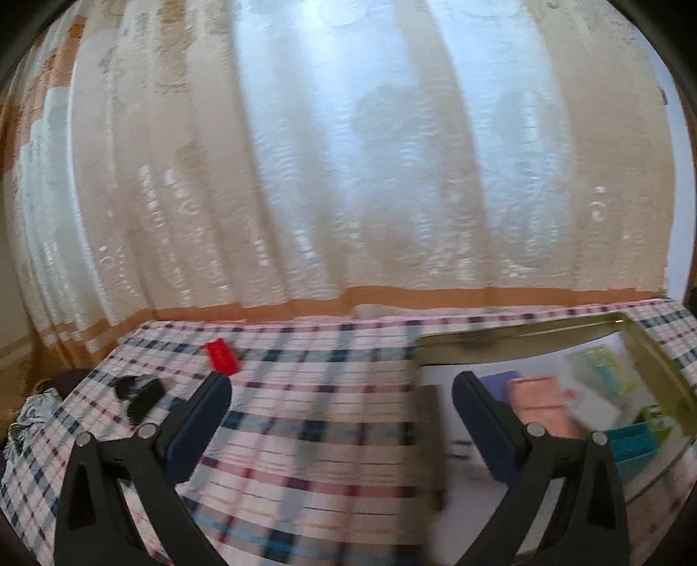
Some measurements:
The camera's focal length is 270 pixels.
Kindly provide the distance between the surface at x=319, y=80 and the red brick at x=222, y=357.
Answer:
37.3 cm
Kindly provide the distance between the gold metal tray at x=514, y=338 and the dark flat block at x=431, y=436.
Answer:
14.1 cm
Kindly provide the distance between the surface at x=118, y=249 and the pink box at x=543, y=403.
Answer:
64.3 cm
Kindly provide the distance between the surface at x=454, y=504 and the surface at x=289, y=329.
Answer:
30.0 cm
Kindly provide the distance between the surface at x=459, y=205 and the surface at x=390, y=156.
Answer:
10.0 cm
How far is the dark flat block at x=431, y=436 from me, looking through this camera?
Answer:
15.6 cm
